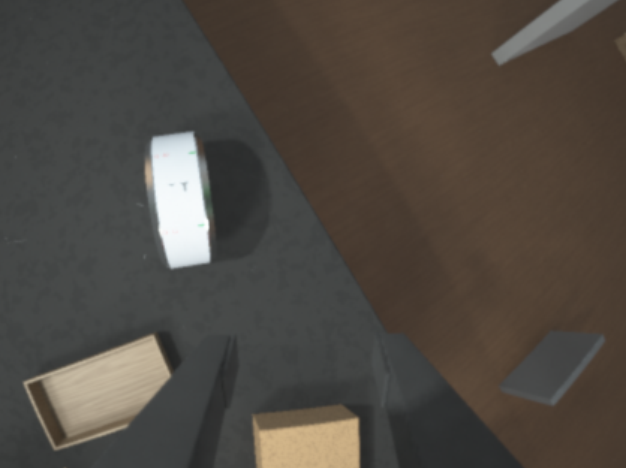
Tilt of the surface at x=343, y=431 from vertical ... 90°
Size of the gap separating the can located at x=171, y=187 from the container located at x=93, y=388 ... 4.9 centimetres
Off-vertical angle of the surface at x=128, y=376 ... 90°
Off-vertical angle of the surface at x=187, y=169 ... 80°
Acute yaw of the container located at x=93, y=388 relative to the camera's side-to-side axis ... 22°
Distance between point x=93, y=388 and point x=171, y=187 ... 16.9 centimetres
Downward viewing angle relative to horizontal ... 73°
